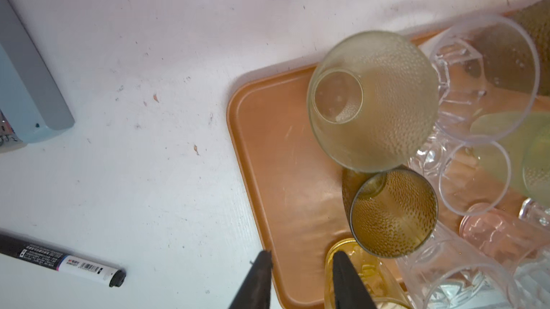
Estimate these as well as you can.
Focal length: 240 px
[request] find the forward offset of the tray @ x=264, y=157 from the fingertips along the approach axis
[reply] About 16 centimeters, forward only.
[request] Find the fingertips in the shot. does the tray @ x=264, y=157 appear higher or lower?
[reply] In the shot, the tray @ x=264, y=157 appears higher than the fingertips.
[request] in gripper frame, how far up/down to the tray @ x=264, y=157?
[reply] You'd move 6 centimeters down.
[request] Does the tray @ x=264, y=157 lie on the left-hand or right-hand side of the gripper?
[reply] Going by the photo, left.
